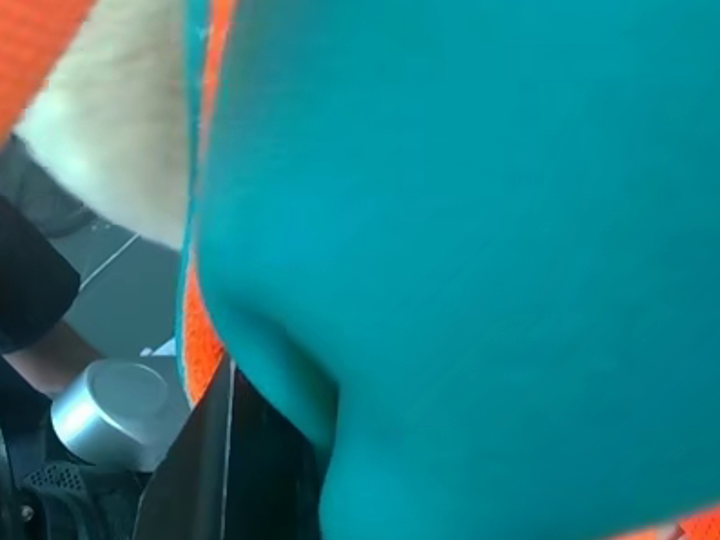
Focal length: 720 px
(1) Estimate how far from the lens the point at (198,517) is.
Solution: 58 mm
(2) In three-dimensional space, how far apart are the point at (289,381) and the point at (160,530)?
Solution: 17 mm
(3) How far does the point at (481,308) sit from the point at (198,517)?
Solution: 29 mm
